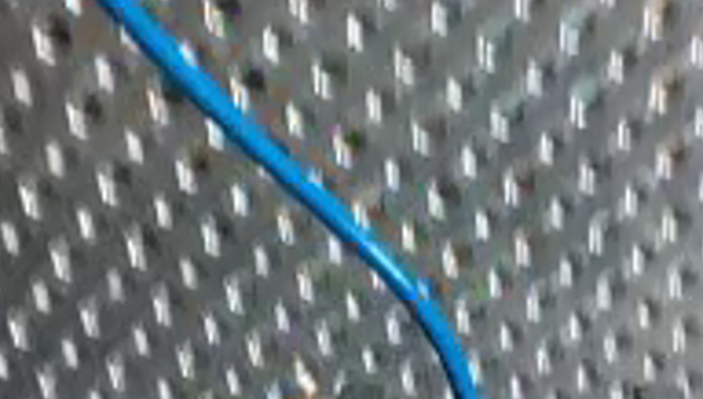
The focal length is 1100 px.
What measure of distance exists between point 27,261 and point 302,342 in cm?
7.5

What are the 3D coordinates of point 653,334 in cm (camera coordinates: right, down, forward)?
(8.7, 3.9, 30.8)

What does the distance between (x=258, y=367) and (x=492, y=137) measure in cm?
9.9

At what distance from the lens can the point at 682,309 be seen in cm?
30.3

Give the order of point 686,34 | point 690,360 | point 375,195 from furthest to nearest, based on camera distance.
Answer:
point 690,360 > point 375,195 > point 686,34

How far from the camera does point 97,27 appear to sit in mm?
270

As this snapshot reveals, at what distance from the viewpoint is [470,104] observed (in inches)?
10.81

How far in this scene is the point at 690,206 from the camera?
0.940ft

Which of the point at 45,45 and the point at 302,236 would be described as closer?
the point at 45,45

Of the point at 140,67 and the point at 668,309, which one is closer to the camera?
the point at 140,67

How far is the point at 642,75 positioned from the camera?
0.881 feet

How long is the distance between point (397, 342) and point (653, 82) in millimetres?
104

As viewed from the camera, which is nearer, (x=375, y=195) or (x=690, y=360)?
(x=375, y=195)

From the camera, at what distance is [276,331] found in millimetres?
313

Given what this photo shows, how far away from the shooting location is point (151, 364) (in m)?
0.32

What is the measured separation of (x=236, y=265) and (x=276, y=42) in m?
0.06

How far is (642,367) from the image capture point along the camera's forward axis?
12.41 inches

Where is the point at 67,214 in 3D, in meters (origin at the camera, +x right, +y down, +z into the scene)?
(-0.072, 0.004, 0.296)

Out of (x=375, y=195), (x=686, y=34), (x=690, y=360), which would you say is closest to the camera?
(x=686, y=34)

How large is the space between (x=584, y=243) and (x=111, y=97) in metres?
0.13

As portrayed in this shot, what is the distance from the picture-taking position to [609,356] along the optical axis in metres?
0.31

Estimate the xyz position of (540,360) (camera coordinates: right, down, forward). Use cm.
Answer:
(5.5, 4.7, 31.7)

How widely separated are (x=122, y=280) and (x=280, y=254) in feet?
0.14
